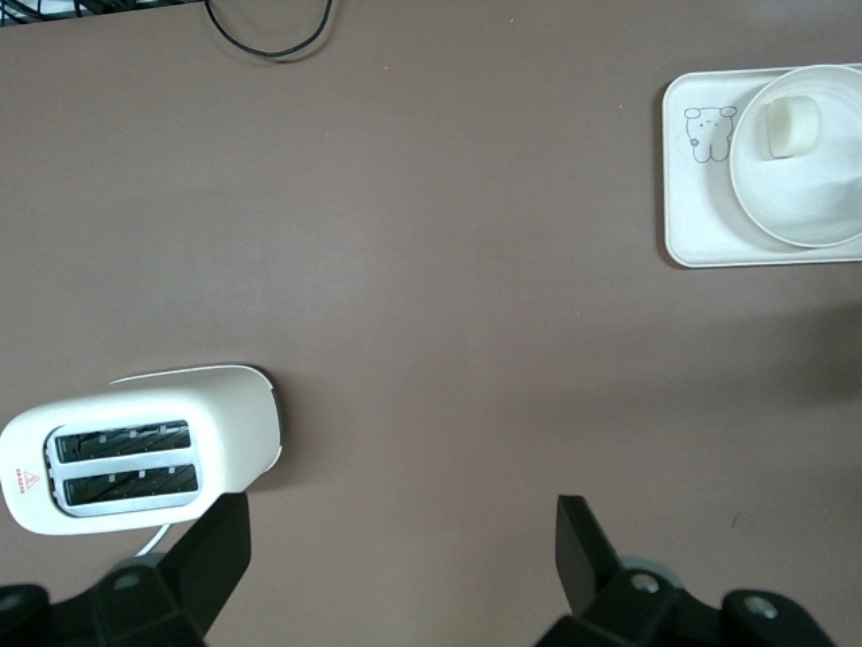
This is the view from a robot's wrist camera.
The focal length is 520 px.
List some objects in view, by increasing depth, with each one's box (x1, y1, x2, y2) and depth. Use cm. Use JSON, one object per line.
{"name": "white toaster", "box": [0, 365, 281, 535], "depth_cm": 52.2}
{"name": "white bowl", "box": [730, 65, 862, 248], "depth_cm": 59.2}
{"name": "white rectangular tray", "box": [663, 67, 862, 268], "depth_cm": 60.1}

